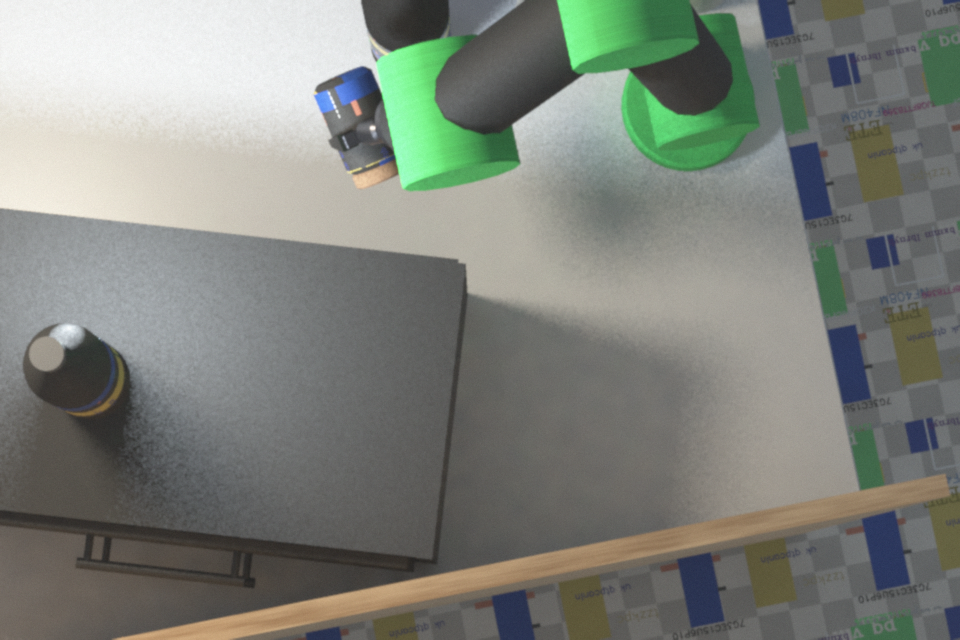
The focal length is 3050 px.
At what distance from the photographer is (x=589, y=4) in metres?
2.508

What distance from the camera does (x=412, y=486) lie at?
9.649 ft

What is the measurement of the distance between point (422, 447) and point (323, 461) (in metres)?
0.096

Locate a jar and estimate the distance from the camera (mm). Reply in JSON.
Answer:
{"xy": [345, 115], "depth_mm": 2931}

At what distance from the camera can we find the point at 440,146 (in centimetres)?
268.6

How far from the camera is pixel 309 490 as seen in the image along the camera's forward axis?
294.1cm

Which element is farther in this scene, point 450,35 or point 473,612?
point 473,612

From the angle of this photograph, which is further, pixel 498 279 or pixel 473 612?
pixel 473 612

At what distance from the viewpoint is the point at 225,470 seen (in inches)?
115.87

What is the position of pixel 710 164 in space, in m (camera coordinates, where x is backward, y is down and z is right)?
(-3.243, -0.165, 0.245)

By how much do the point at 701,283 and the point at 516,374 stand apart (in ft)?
0.724

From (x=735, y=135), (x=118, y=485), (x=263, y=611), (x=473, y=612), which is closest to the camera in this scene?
(x=263, y=611)

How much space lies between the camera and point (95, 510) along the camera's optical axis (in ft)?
9.645

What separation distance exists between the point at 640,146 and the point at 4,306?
0.714 meters

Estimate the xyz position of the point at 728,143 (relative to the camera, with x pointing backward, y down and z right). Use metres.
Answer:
(-3.239, -0.187, 0.264)

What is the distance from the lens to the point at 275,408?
294.9 cm

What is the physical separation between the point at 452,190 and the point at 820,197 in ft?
2.963

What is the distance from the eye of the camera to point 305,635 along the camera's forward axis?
3.981m
